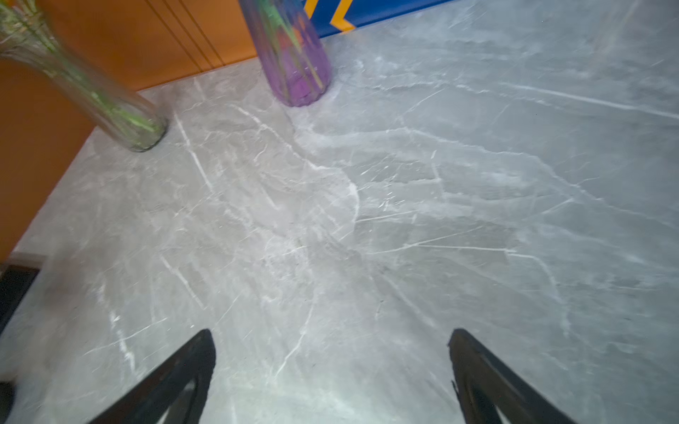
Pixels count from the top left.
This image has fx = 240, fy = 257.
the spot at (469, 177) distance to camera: 265 millimeters
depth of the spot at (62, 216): 496 millimeters
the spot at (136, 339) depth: 308 millimeters
